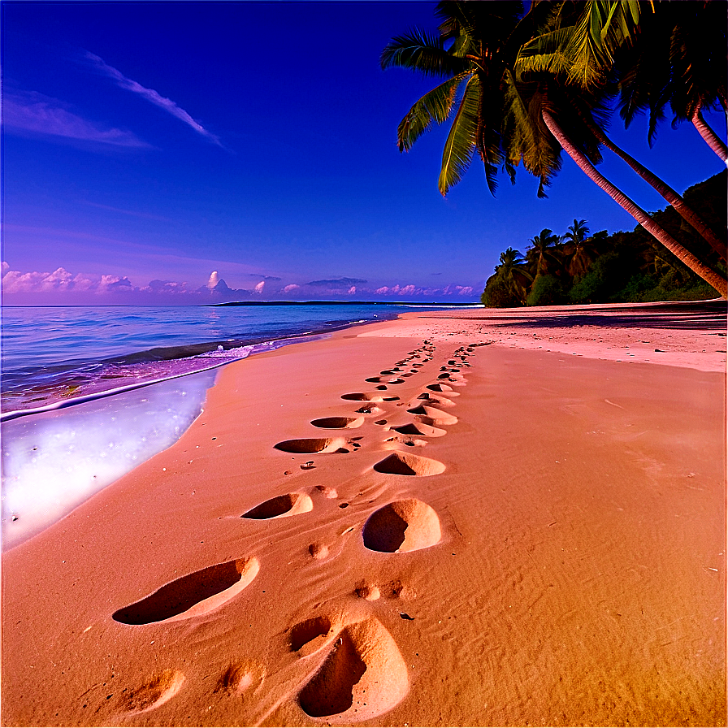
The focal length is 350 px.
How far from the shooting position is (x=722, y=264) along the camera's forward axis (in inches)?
691

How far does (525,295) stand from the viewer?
42.2m

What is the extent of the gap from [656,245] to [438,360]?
30.7 metres

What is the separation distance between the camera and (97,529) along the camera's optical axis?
167 centimetres

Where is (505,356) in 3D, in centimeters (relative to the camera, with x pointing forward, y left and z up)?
(616, -249, 14)

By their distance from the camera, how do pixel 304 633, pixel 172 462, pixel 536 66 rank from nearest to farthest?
pixel 304 633 < pixel 172 462 < pixel 536 66

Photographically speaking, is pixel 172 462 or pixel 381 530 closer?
pixel 381 530

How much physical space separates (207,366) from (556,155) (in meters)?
10.7

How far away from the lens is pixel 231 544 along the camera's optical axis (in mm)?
1499

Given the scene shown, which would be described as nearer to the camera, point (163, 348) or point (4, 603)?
point (4, 603)

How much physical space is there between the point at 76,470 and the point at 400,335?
1012cm

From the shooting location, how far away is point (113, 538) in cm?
159

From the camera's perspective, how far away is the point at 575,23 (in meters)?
8.02

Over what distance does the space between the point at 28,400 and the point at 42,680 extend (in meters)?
5.19

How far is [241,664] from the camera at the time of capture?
995 mm

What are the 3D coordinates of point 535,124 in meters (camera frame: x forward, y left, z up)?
(9.08, -4.44, 6.19)

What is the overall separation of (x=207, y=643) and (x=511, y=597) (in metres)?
0.97

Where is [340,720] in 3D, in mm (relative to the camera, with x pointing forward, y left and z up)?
(875, 58, -888)

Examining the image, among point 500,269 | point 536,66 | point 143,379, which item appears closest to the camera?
point 143,379

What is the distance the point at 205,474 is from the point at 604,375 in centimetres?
440

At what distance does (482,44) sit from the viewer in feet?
30.8

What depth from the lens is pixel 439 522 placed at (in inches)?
63.0

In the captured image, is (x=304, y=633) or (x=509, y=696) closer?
(x=509, y=696)
